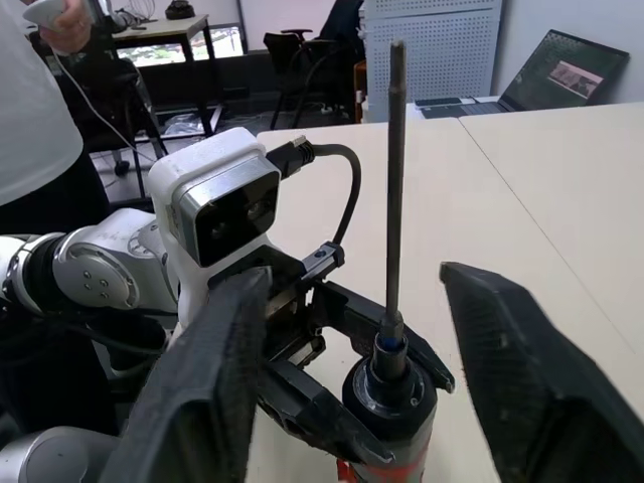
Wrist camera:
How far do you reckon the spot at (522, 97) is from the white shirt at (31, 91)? 104.5 cm.
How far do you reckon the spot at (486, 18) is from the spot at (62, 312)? 131.4 cm.
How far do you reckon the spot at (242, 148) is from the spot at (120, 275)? 14.6 cm.
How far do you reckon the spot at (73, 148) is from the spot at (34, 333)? 56.6 cm.
